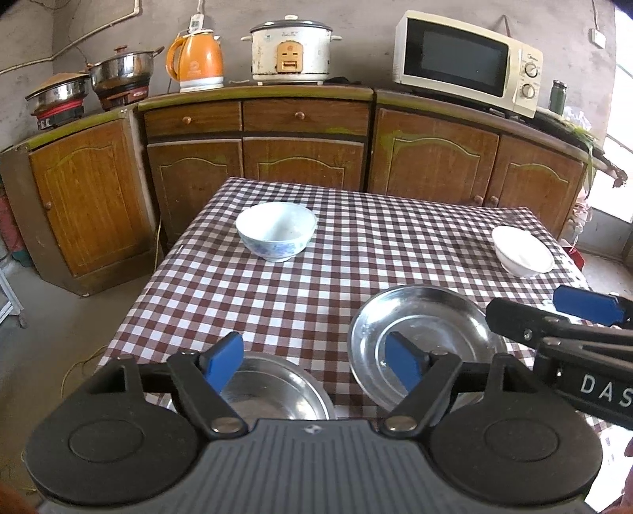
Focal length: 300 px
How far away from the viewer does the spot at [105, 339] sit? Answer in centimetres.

82.9 centimetres

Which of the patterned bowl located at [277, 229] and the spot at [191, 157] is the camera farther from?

the spot at [191, 157]

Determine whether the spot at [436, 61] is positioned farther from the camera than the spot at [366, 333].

yes

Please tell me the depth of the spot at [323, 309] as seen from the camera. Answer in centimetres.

41.2 centimetres

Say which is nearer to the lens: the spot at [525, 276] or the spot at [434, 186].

the spot at [525, 276]

